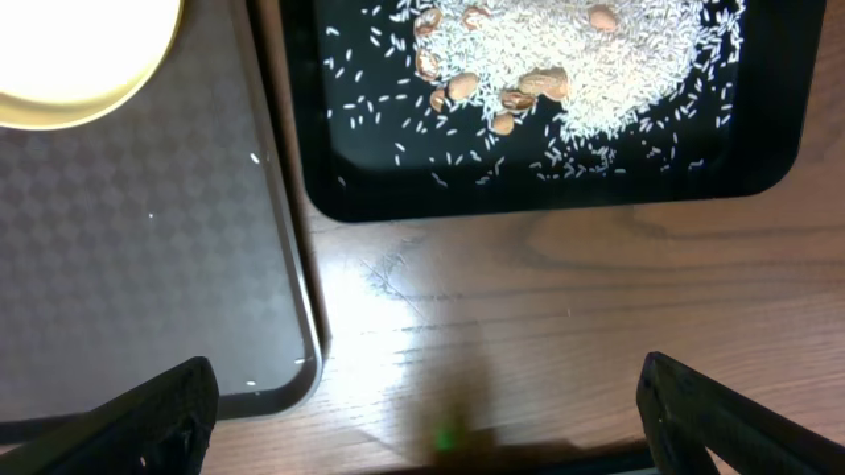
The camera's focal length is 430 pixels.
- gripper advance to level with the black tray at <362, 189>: 189 millimetres
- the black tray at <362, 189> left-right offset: left by 37 millimetres
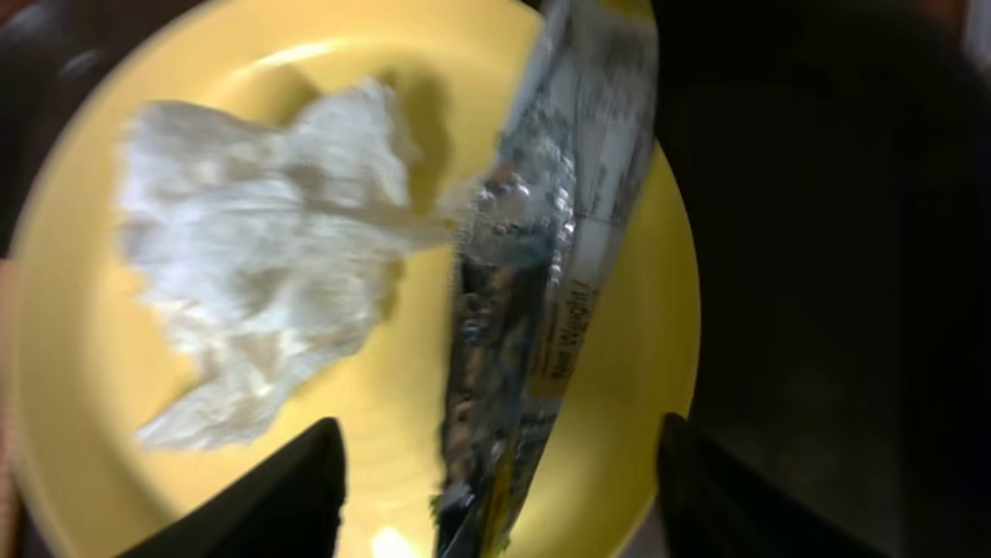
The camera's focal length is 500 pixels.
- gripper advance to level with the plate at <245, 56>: 84 millimetres
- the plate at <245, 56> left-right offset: left by 71 millimetres
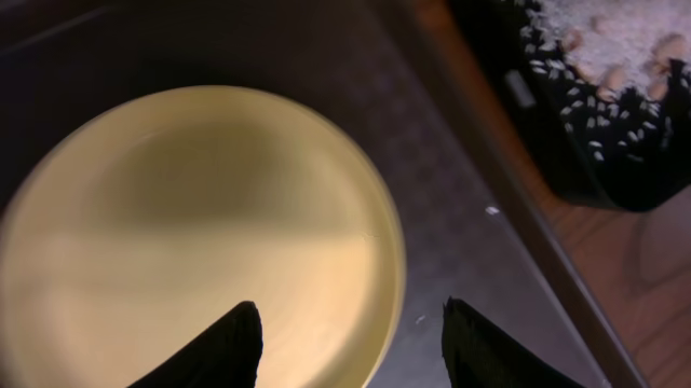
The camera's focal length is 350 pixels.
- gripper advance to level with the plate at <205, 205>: 97 millimetres
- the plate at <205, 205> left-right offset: left by 76 millimetres
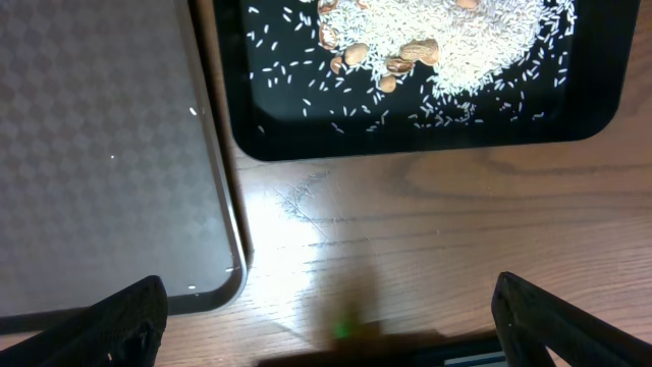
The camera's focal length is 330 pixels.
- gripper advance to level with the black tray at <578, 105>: 191 millimetres
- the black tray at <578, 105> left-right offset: right by 201 millimetres
